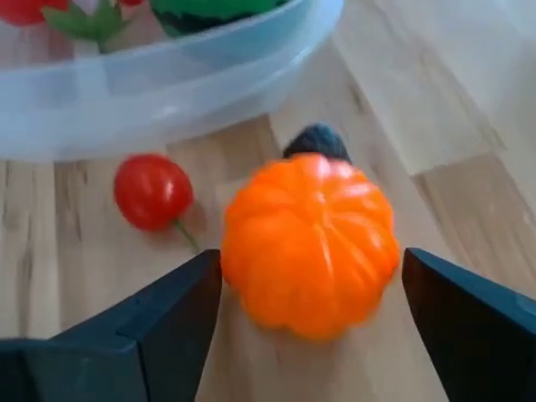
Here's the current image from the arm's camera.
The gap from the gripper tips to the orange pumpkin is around 2.1 centimetres.
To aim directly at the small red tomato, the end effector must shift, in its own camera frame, up.
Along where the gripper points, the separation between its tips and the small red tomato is 1.6 centimetres.
